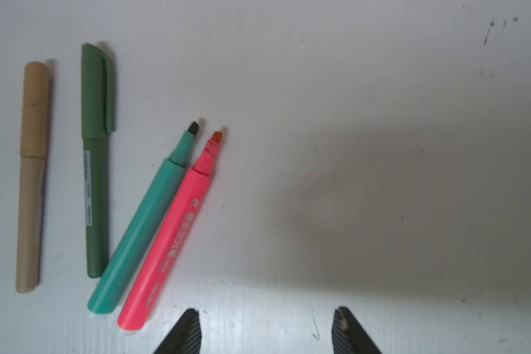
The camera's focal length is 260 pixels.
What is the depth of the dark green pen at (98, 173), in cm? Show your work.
True span ≈ 13.7 cm
Endpoints: (98, 48), (98, 277)
Apparent span = 277 - 48 = 229 px
Distance = focal length × true span / apparent span = 260 × 13.7 / 229 = 15.6 cm
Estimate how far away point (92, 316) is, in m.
0.163
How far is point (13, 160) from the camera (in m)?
0.182
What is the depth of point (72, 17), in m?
0.188
